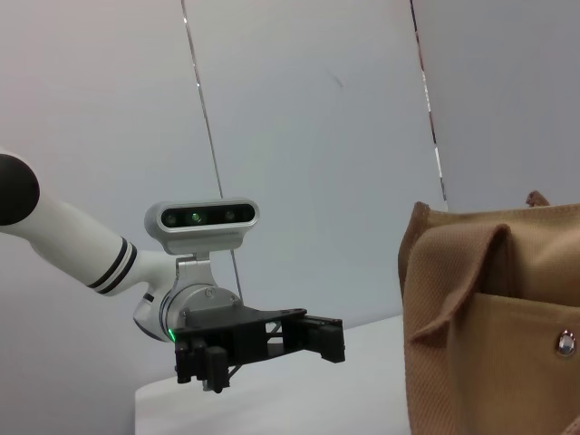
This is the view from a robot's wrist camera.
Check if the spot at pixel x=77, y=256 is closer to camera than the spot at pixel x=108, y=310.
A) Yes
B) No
A)
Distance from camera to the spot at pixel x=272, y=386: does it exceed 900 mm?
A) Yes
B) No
B)
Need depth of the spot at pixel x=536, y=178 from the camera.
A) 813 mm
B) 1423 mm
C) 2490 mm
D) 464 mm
A)
